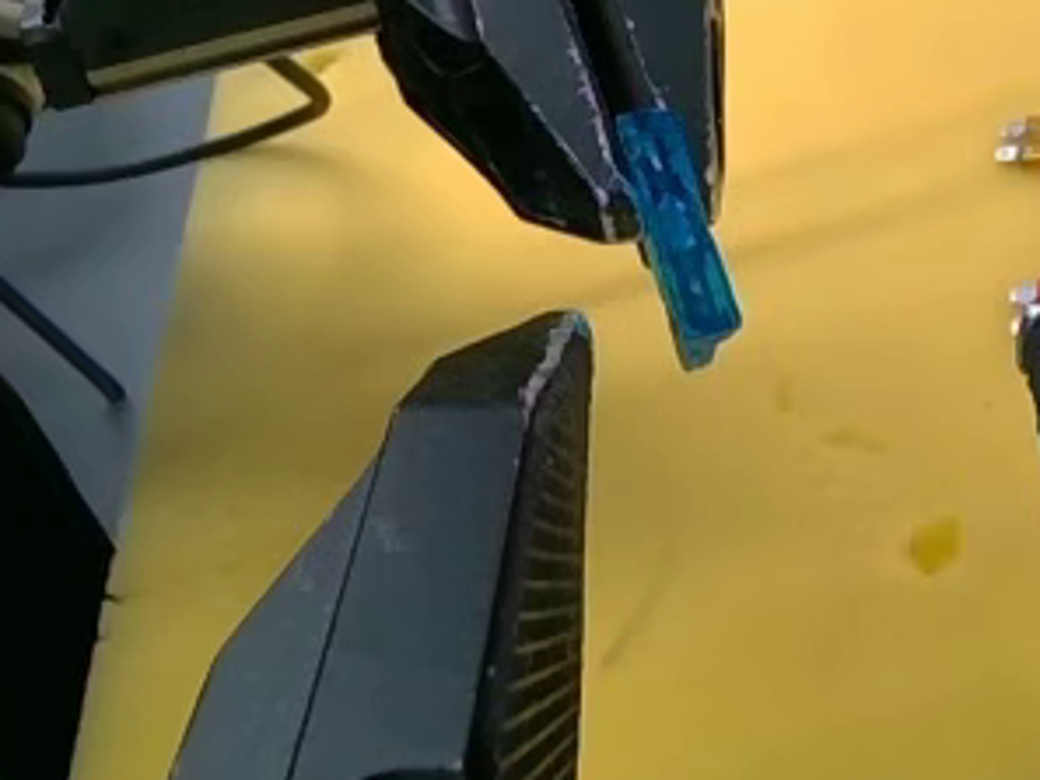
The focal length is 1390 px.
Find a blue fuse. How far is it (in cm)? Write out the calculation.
Location: (660, 155)
Edges: (644, 112), (713, 358)
Apparent span = sqrt((713 - 644)**2 + (358 - 112)**2) = 255 px
Actual span ~ 2.1 cm
Distance from the camera = focal length * actual span / apparent span = 1390 * 2.1 / 255 = 11.4 cm
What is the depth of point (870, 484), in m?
0.285
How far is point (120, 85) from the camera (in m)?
0.168
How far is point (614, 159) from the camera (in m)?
0.113
